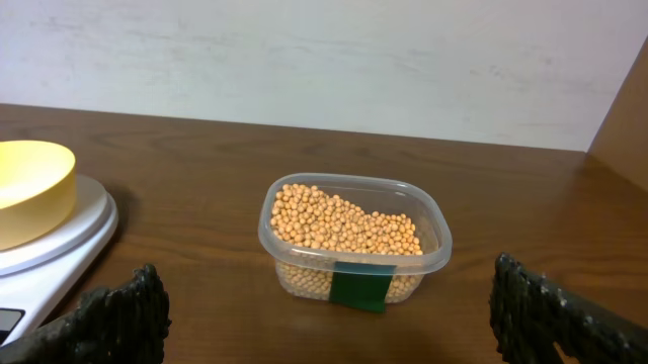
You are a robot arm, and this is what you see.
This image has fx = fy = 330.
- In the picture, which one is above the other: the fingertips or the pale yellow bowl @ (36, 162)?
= the pale yellow bowl @ (36, 162)
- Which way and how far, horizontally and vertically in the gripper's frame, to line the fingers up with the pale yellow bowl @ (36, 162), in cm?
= left by 27.1, down by 4.1
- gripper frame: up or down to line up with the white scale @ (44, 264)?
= down
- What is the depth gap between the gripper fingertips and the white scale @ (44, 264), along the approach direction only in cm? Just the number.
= 14.1
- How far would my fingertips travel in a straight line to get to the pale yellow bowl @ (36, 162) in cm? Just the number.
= 34.7
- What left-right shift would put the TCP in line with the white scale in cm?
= left by 22.9
